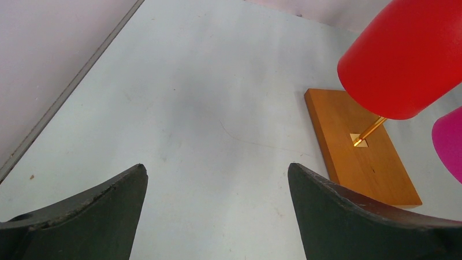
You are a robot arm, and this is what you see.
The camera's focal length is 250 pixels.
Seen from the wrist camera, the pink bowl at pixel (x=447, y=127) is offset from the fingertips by eighteen centimetres to the right.
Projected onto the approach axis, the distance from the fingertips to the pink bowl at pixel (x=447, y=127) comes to five centimetres.
